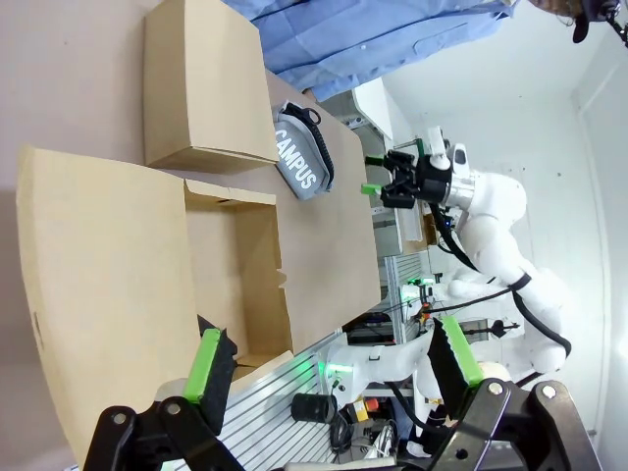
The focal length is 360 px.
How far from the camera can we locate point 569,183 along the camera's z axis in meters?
3.215

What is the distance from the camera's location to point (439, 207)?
27.62 inches

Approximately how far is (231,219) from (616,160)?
3.871m

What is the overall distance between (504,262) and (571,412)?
584 mm

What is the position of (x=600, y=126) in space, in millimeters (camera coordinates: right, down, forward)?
(3046, -1222, 2765)

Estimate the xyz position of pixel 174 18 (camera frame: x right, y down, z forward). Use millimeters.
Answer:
(-178, -284, 367)

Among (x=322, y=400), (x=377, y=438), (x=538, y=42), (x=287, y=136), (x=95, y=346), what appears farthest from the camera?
(x=538, y=42)

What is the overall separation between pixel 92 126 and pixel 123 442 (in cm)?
38.0

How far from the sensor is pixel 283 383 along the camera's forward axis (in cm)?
85.9

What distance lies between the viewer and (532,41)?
2336mm

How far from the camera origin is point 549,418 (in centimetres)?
7.3

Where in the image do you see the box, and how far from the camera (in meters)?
(236, 276), 0.549 meters

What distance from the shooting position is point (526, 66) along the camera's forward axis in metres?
2.708

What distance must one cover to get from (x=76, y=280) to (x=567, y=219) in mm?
4258

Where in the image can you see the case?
(302, 162)

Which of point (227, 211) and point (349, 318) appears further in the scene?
point (349, 318)

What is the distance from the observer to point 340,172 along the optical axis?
101.9 centimetres

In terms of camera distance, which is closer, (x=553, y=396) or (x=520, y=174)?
(x=553, y=396)

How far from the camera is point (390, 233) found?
242.4cm
